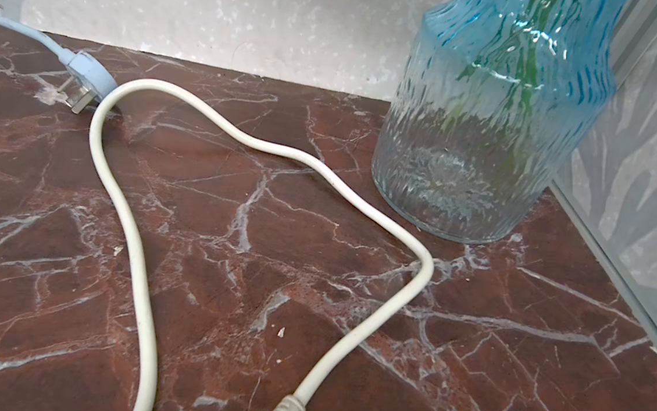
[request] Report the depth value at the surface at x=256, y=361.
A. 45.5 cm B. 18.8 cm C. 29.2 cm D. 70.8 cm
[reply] B.
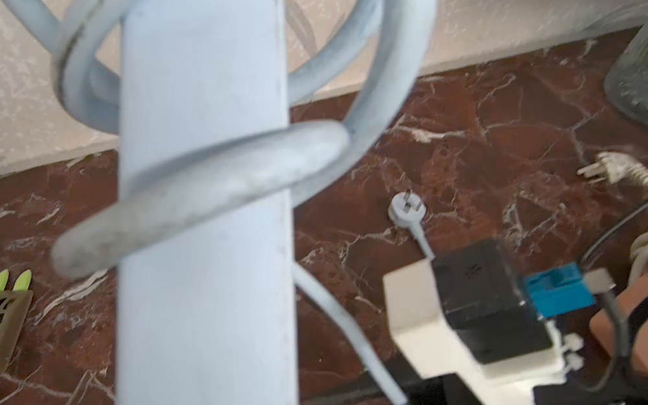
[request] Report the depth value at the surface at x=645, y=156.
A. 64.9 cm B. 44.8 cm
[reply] A.
